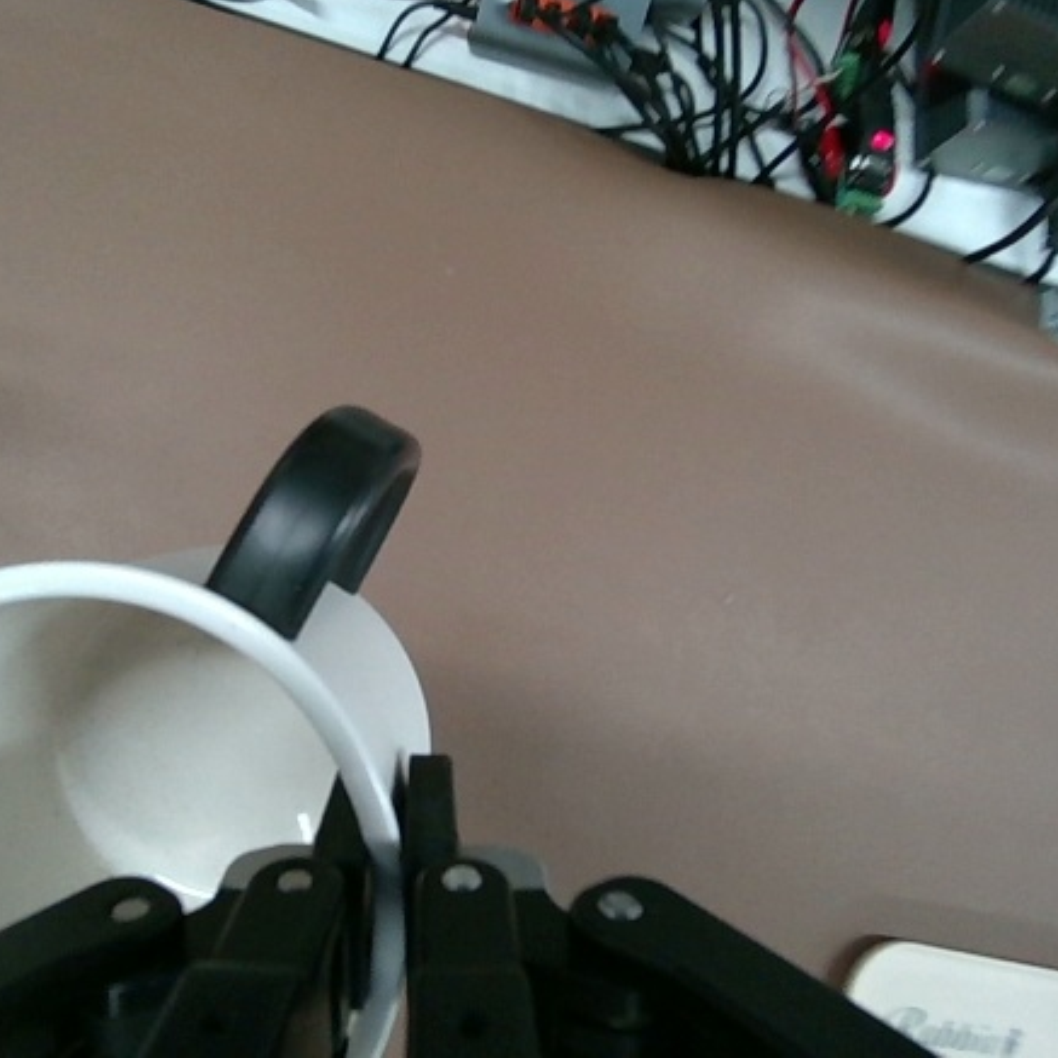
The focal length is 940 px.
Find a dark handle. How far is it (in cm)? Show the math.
Pixel: (315, 524)
Opposite edges: (262, 617), (376, 418)
Size in pixels = √((376 - 262)² + (617 - 418)²) = 229 px
Actual size ≈ 3.8 cm
Distance from the camera = focal length × actual size / size in pixels = 940 × 3.8 / 229 = 15.6 cm
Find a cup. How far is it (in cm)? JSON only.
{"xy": [47, 729], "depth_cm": 19.0}
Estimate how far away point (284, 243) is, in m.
0.499
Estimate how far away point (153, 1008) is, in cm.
10.7
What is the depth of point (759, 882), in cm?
50.2
